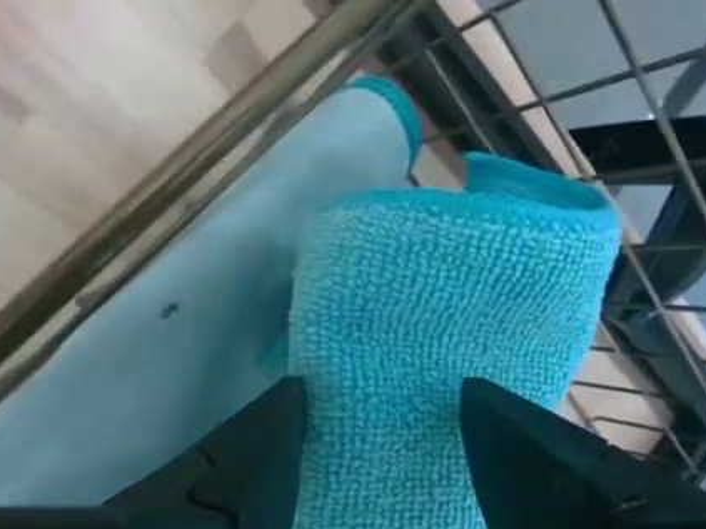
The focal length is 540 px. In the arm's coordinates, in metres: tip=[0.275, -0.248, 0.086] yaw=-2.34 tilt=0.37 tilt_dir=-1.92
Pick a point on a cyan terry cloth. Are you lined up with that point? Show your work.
Cyan terry cloth: at (446, 351)
Where the gripper would land: (383, 395)
Offset right in the picture ≈ 0.012 m
Offset up in the picture ≈ 0.009 m
Picture right, in the arm's axes = (cos(yaw), sin(yaw)) = (cos(-2.34), sin(-2.34)) = (-0.696, -0.718)
Picture up, in the arm's axes = (-sin(yaw), cos(yaw)) = (0.718, -0.696)
Move = offset right × picture right + offset up × picture up = 0.012 × (-0.696, -0.718) + 0.009 × (0.718, -0.696) = (-0.002, -0.015) m
Goal = tip + move = (0.275, -0.248) + (-0.002, -0.015) = (0.273, -0.263) m
Distance to move = √((-0.002)² + (-0.015)²) = 0.015 m
Lined up (within 0.02 m)? 0.015 < 0.02, so yes
